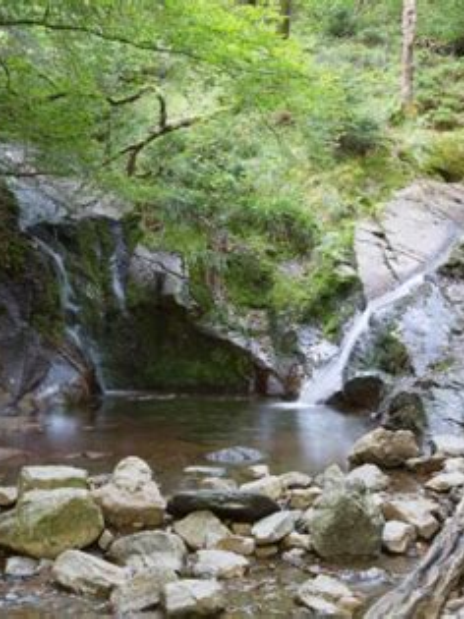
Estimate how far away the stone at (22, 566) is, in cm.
437.1
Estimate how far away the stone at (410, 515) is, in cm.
503.1
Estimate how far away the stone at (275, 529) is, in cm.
480.1
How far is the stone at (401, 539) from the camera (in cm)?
470.3
